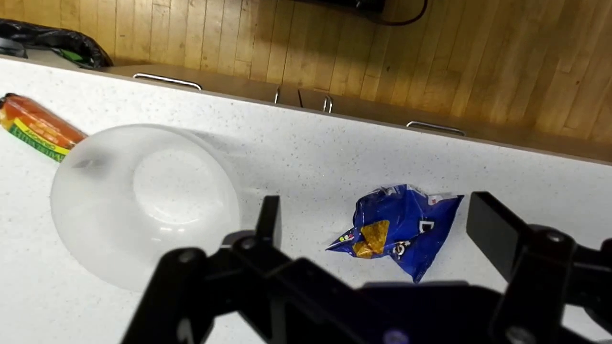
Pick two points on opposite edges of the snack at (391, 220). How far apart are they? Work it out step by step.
Actual span ≈ 12.4 cm
Opposite edges: (356, 208), (444, 240)
Span in pixels = √((444 - 356)² + (240 - 208)²) = 94 px
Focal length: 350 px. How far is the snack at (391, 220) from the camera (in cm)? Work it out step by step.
Depth = focal length · actual span / span in pixels = 350 · 12.4 / 94 = 46.2 cm
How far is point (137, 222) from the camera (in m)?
0.462
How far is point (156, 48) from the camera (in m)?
1.234
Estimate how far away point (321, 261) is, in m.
0.503
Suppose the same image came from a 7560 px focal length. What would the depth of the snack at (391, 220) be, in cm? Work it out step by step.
Depth = focal length · actual span / span in pixels = 7560 · 12.4 / 94 = 997.3 cm
